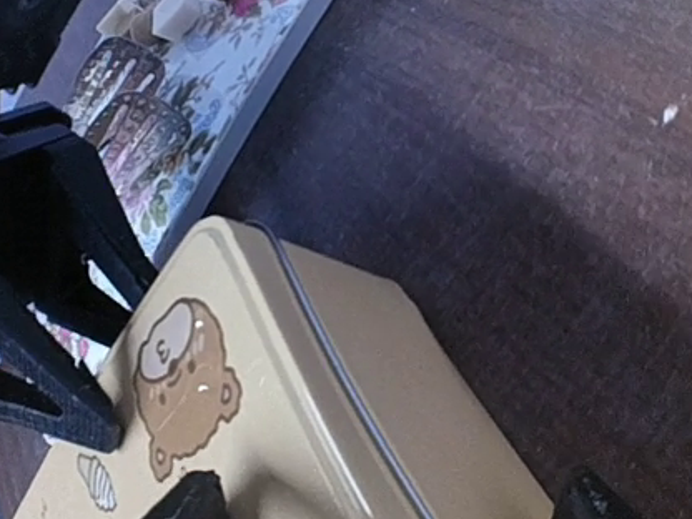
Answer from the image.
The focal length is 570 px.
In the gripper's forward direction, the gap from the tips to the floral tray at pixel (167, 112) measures 0.202 m.
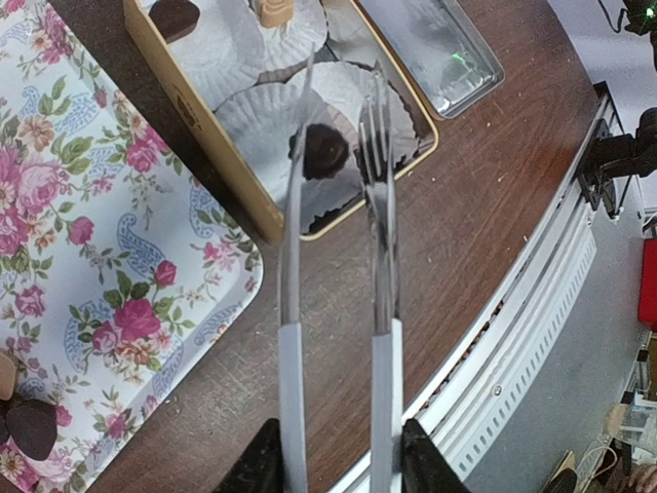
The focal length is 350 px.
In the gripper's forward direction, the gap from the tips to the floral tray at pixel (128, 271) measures 0.080 m.
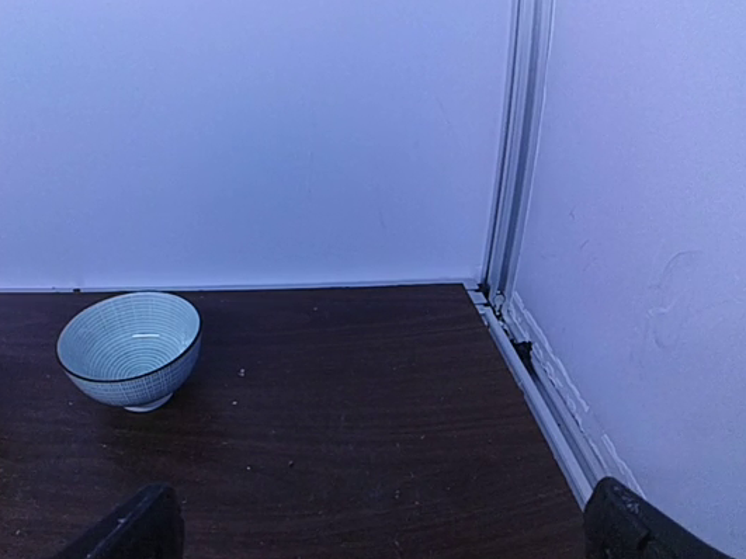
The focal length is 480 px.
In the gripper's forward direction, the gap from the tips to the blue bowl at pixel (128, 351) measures 0.219 m.
